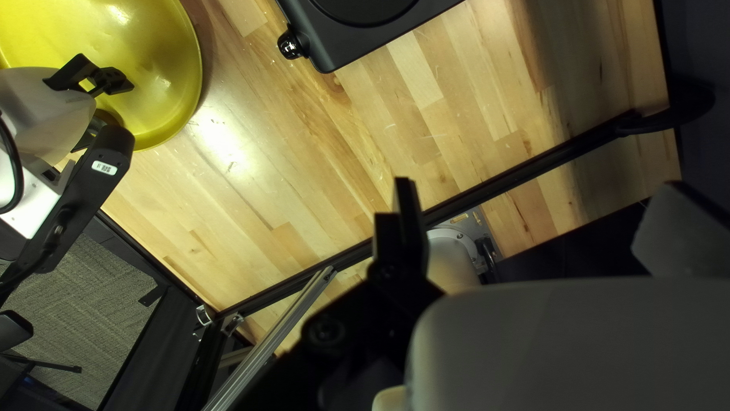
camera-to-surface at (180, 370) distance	49.4 inches
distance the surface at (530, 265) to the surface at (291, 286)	15.7 inches
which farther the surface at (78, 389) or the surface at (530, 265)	the surface at (78, 389)
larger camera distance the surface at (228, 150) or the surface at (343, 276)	the surface at (343, 276)
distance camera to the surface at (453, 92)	20.6 inches
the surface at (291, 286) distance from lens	26.2 inches
